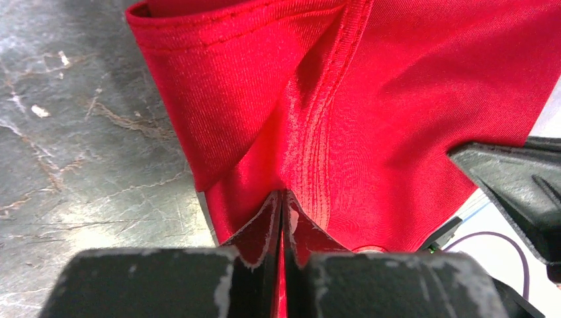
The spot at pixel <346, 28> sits 101 mm from the camera.
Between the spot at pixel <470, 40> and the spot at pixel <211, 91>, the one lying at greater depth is the spot at pixel <470, 40>.
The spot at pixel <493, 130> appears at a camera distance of 142 mm.
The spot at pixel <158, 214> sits 117 mm from the camera.
